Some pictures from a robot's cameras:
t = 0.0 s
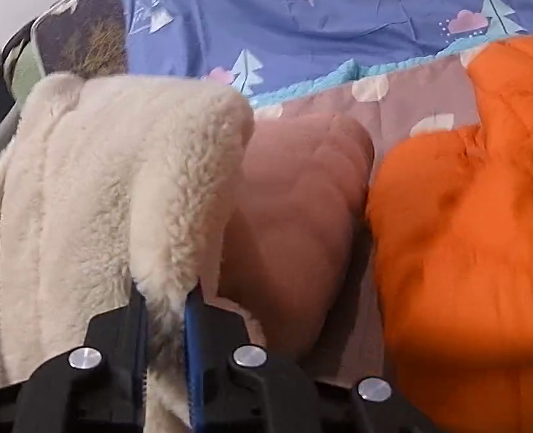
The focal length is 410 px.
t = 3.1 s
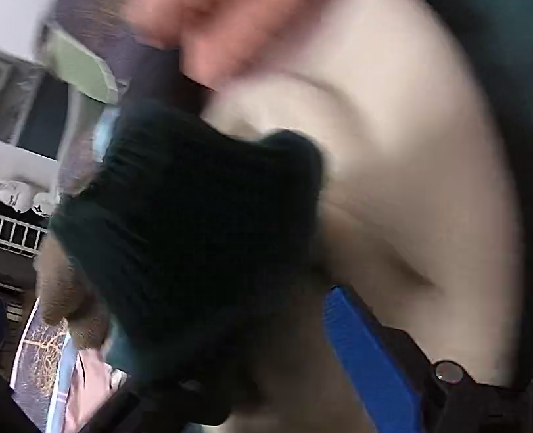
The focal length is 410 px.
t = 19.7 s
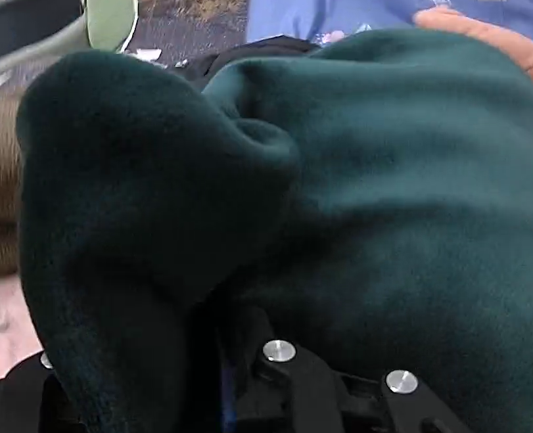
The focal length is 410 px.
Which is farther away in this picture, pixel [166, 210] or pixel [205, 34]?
pixel [205, 34]
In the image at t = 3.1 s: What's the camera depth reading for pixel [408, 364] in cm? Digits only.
9.0
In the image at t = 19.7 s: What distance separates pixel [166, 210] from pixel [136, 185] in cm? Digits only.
0.9
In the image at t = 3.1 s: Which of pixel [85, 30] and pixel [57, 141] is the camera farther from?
pixel [57, 141]
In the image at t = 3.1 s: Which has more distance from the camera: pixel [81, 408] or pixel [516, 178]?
pixel [81, 408]
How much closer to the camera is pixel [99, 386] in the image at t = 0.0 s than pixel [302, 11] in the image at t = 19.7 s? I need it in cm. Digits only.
92.4
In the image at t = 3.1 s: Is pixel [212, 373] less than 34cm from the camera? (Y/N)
Y
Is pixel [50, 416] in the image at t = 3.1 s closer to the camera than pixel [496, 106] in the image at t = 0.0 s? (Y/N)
N
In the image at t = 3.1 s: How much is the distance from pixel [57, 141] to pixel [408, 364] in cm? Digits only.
342.8
